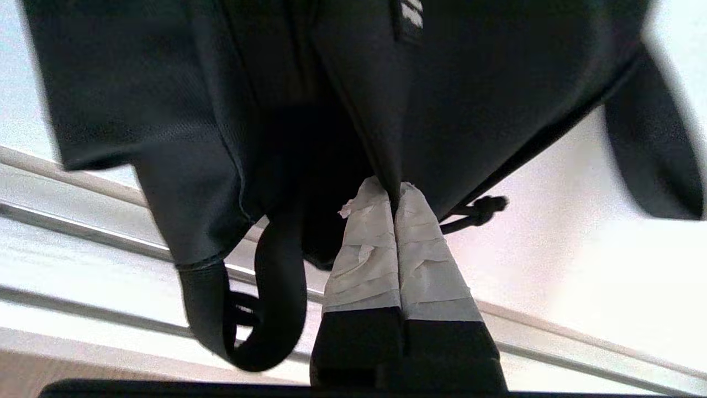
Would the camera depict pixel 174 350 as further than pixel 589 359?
No

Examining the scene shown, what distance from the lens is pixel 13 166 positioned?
17.1 centimetres

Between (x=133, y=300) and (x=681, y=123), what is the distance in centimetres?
39.9

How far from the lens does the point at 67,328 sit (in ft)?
0.599

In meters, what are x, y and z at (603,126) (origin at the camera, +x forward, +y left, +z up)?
(0.288, -0.201, 0.063)

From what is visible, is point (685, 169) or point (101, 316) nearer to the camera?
point (101, 316)

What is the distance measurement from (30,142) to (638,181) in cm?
41.3

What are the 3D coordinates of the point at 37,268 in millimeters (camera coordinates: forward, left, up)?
(177, 159, -32)

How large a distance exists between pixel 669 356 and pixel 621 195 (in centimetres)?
18.0

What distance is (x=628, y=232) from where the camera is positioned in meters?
0.308

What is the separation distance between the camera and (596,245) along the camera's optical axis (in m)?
0.297

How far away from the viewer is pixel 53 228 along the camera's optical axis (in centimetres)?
17.8

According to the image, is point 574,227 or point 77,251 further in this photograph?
point 574,227

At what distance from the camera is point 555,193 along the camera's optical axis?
0.279 m

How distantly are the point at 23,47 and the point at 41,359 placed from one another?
152 mm

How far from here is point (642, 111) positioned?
0.867ft

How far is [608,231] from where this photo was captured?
0.300 meters

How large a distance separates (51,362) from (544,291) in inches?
12.71

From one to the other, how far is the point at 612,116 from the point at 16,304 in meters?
0.409

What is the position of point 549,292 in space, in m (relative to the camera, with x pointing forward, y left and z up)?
(0.286, -0.156, -0.070)

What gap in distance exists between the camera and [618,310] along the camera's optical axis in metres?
0.314
